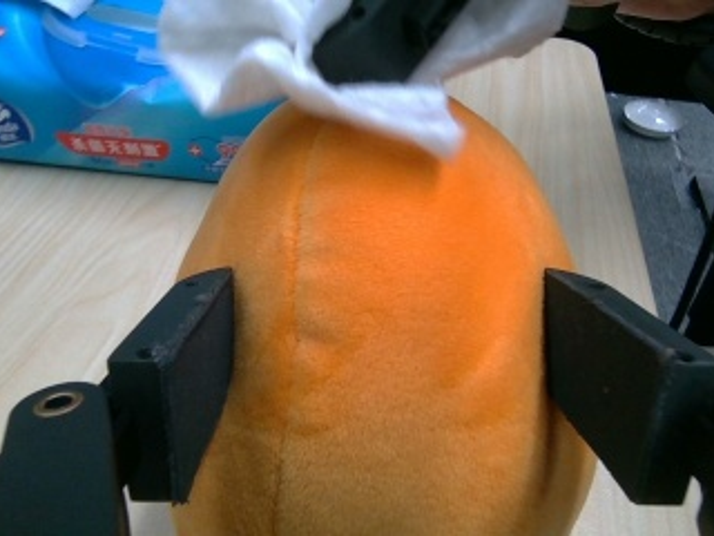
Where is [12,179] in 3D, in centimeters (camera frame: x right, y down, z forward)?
(-19.4, -5.0, 26.5)

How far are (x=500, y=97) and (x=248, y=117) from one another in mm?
189

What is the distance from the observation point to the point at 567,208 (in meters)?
0.260

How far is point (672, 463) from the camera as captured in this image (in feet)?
0.224

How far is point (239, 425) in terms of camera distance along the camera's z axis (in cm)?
8.1

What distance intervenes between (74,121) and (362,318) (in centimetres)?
22.8

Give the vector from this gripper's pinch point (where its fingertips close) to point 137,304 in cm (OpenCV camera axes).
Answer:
(-10.4, 0.9, 9.7)

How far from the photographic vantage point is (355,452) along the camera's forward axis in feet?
0.248

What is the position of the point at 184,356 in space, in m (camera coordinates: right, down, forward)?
(-0.024, 0.012, 0.066)

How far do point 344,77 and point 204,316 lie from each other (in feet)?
0.192

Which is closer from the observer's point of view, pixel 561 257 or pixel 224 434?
pixel 224 434

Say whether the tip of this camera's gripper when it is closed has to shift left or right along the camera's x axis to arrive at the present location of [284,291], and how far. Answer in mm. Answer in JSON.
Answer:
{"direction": "left", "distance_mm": 19}

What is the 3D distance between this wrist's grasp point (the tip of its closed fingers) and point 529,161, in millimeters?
207

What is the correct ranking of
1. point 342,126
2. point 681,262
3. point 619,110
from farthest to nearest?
point 619,110 → point 681,262 → point 342,126

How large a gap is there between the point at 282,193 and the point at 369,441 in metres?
0.046

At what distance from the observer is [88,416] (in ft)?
0.189

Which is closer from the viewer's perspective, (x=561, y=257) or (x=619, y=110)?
(x=561, y=257)

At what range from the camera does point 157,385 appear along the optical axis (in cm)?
6.2

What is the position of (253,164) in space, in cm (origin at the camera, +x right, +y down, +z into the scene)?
(-2.1, -2.1, 9.8)

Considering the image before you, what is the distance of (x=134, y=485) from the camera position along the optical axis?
2.59 inches

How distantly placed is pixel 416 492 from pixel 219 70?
8.4 centimetres

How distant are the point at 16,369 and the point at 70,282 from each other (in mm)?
45

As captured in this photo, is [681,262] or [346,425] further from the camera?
[681,262]

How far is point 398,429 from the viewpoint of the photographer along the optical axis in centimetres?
7.7

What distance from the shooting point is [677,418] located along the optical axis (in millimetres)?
66

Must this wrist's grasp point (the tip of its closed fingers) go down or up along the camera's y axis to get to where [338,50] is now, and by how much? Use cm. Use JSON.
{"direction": "up", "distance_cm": 5.2}

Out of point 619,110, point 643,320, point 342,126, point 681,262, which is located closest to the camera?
point 643,320
